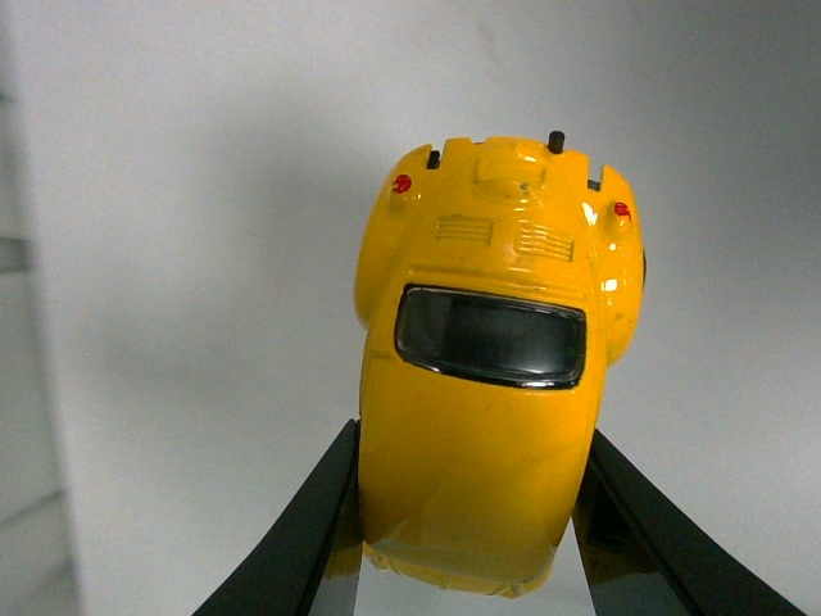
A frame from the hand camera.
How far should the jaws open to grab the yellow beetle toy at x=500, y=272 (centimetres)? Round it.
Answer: about 4 cm
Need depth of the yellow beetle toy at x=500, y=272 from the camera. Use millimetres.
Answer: about 74 mm
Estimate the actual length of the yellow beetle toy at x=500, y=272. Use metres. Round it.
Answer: about 0.08 m
